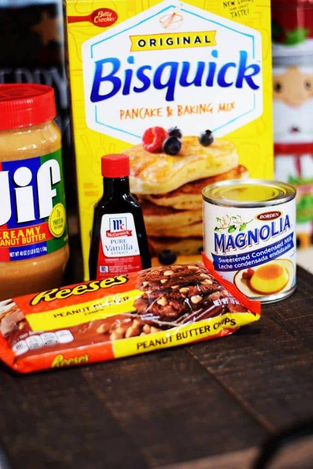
Question: For a two-finger grasp, how wide is the sweetened condensed milk can at pixel (253, 235) in cm? Digits only.
Answer: 7.6

Question: How long would the metal can lid at pixel (248, 193) be if I held it up to a ruler in cm? Digits only.
Answer: 7.8

Question: how long is the brown glass bottle at pixel (117, 225)
Give it in cm. Digits only.
Answer: 9.8

Question: The metal can lid at pixel (248, 193) is how far from the camera in cm? Digits only.
Answer: 87.6

Question: Looking at the picture, what's the actual width of the small red bottle cap at pixel (115, 165) in cm? Digits only.
Answer: 2.3

